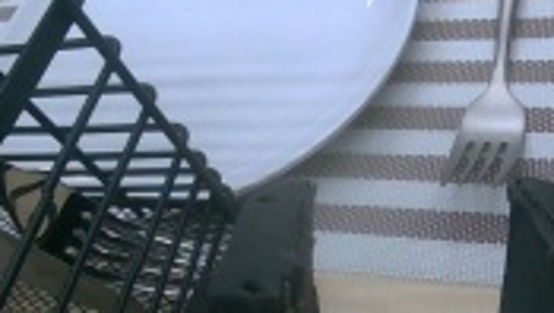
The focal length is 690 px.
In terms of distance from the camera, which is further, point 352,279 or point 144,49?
point 144,49

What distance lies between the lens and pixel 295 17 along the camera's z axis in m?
0.307

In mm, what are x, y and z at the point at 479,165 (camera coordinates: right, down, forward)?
(71, 3, 235)

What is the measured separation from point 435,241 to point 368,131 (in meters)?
0.056

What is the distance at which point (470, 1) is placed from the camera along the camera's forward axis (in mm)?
284

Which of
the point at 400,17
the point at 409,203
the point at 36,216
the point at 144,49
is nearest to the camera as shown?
the point at 36,216

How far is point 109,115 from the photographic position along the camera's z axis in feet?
1.008

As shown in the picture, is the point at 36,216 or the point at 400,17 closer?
the point at 36,216

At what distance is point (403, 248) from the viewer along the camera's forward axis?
0.228 meters

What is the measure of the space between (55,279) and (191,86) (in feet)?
0.425

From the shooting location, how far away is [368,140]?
0.852 feet

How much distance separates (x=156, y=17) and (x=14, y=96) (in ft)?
0.695

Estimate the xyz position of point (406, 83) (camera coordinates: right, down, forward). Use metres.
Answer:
(0.052, -0.029, 0.269)

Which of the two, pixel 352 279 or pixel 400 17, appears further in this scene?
pixel 400 17

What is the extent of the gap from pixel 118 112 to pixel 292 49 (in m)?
0.080

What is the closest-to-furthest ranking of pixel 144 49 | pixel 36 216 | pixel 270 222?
pixel 270 222, pixel 36 216, pixel 144 49

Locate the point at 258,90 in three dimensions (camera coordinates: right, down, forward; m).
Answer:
(-0.007, -0.027, 0.289)

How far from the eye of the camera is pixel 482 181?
0.232 m

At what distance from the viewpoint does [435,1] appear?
0.291 metres

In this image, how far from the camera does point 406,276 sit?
222 millimetres

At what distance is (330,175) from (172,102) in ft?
0.276

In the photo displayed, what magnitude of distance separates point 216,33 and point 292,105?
6.5 cm

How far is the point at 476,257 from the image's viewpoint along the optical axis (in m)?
0.217
